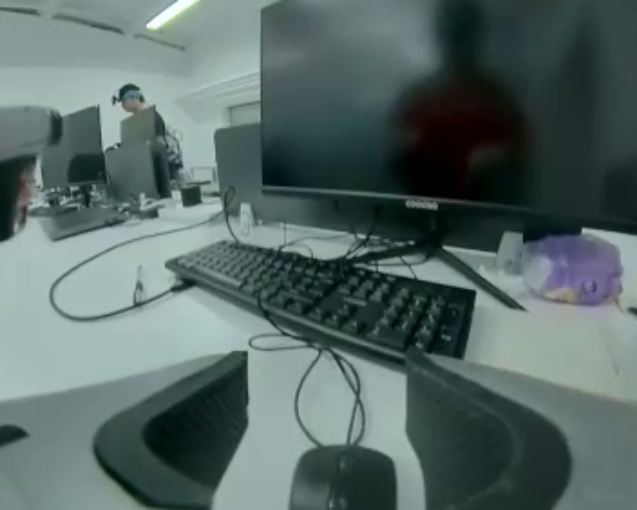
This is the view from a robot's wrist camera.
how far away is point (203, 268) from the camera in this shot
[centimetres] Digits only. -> 39.2
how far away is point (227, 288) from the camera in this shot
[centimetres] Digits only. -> 34.6
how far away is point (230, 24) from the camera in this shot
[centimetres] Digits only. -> 371.4
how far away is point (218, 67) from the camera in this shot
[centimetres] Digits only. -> 423.0
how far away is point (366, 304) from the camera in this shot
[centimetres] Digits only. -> 28.9
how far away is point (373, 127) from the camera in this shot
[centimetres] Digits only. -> 35.9
